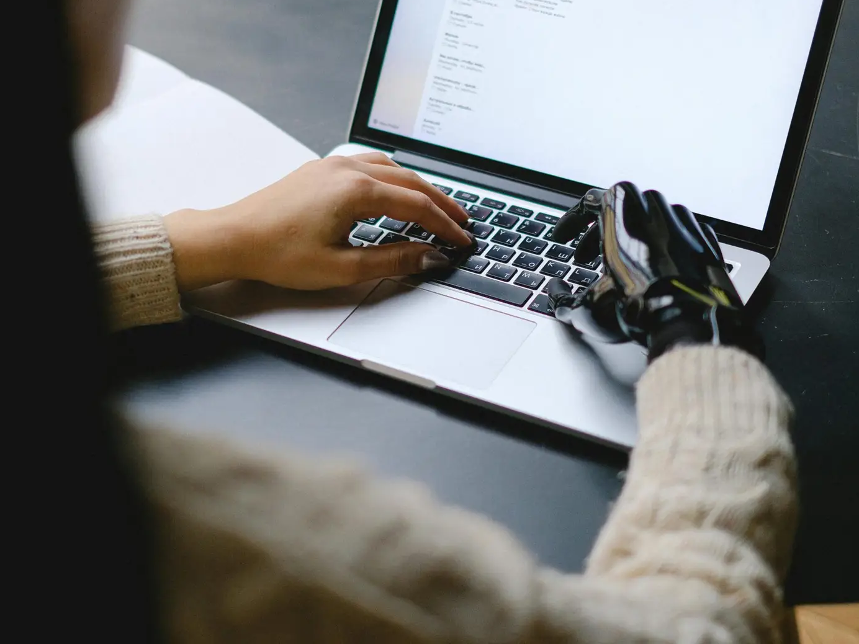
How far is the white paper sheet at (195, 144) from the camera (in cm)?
91.6
